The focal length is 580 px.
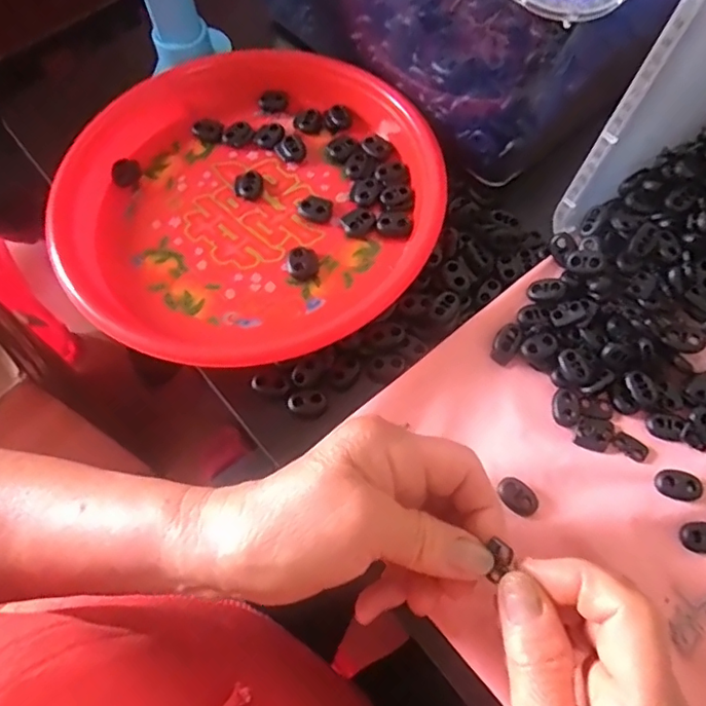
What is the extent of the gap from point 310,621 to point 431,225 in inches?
15.15

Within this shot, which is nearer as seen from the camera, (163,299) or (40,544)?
(40,544)

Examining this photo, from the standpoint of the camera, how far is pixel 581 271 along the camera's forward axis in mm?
333

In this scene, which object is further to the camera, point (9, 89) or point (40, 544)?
point (9, 89)

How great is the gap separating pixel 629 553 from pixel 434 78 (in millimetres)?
282

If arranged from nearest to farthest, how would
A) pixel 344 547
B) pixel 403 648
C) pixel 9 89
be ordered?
1. pixel 344 547
2. pixel 403 648
3. pixel 9 89

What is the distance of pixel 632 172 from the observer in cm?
33.9

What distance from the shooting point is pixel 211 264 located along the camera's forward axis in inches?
14.04

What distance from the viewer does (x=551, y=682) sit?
205mm

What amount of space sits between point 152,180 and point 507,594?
327mm

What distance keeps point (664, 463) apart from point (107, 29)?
0.827 metres

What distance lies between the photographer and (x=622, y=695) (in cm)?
19.1

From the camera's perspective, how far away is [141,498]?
0.251 m

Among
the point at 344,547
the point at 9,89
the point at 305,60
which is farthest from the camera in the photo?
the point at 9,89

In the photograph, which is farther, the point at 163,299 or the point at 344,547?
the point at 163,299

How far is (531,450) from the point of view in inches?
12.32

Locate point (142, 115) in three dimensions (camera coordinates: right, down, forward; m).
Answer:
(-0.142, -0.160, 0.389)

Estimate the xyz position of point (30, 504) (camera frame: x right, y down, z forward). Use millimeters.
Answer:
(-149, 70, 262)

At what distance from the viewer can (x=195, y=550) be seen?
0.232m

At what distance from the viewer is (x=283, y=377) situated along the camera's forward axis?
12.92 inches

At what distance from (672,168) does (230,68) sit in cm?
28.6

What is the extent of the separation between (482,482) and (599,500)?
9.0cm

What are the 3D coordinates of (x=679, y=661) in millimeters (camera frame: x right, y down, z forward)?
(153, 145, 270)
